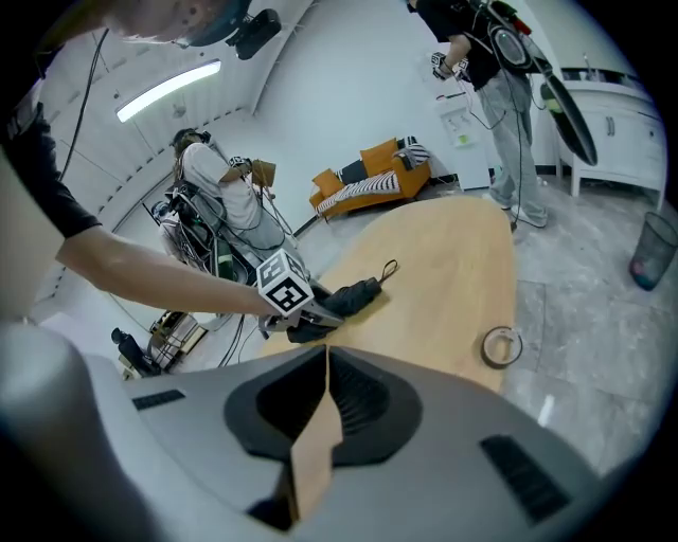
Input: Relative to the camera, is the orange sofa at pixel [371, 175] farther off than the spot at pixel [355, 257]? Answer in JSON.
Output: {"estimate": true}
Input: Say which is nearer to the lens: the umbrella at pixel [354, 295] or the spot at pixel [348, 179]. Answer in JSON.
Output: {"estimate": "umbrella at pixel [354, 295]"}
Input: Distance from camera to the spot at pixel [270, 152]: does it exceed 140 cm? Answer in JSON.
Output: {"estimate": true}
